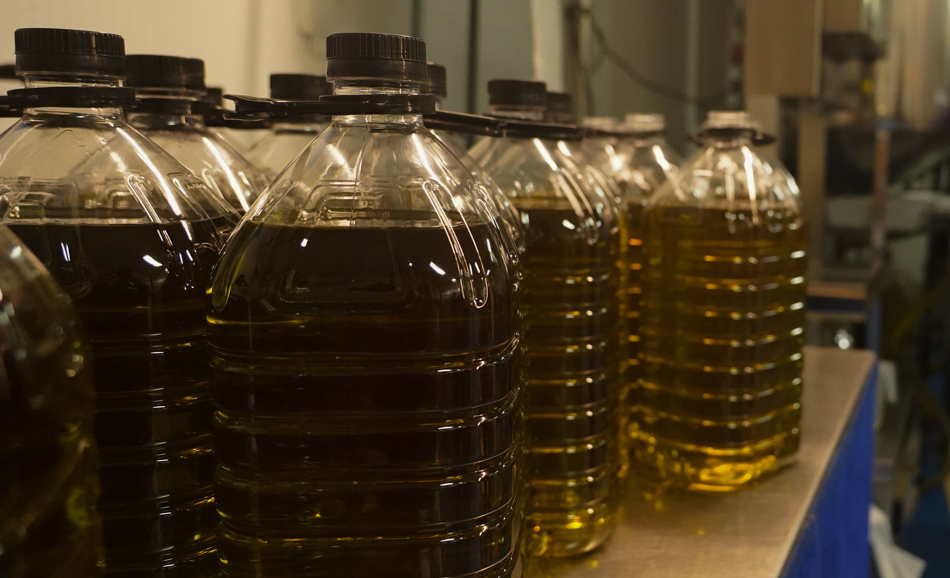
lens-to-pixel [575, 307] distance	84.6 cm.
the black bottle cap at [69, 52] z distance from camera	61.8 cm.
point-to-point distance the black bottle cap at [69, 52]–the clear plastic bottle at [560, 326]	35.9 cm.
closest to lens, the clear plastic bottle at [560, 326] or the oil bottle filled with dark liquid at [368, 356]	The oil bottle filled with dark liquid.
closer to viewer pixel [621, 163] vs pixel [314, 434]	Pixel [314, 434].
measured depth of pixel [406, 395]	64.8 cm.
